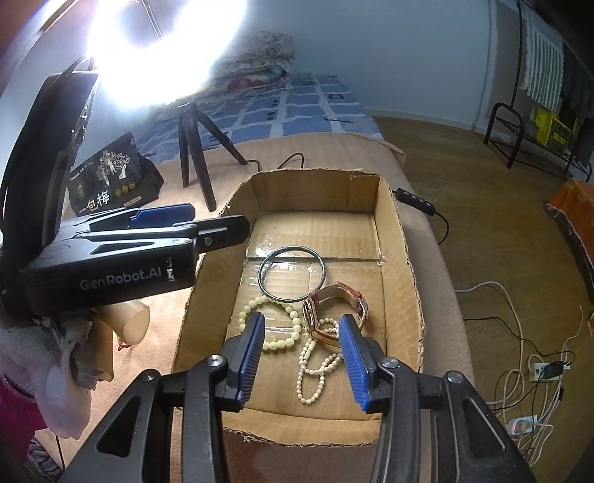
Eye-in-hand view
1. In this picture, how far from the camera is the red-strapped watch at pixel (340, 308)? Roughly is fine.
Around 22 cm.
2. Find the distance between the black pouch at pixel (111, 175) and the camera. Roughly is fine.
Looks like 33 cm.
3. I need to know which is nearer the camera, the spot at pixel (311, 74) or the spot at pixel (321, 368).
The spot at pixel (321, 368) sits closer.
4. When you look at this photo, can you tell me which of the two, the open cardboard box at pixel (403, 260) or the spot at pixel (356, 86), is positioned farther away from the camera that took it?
The spot at pixel (356, 86) is further away.
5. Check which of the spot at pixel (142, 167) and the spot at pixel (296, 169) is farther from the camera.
Looks like the spot at pixel (142, 167).
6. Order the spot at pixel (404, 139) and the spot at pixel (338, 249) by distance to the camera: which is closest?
The closer one is the spot at pixel (338, 249).
